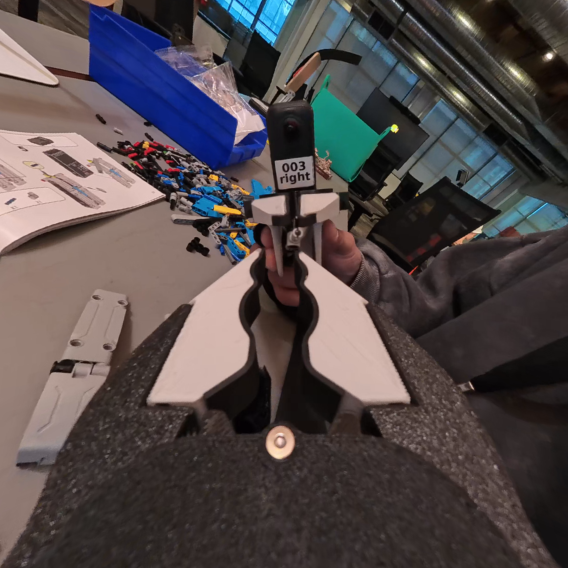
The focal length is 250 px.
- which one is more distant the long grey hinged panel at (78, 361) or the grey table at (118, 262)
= grey table
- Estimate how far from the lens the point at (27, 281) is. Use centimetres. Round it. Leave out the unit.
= 18
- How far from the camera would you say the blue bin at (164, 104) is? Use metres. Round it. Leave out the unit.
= 0.43
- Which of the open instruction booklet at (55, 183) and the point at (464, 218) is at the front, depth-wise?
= open instruction booklet at (55, 183)
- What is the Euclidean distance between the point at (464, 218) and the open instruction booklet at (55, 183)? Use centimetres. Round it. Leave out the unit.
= 136
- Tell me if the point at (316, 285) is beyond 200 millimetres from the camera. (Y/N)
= N
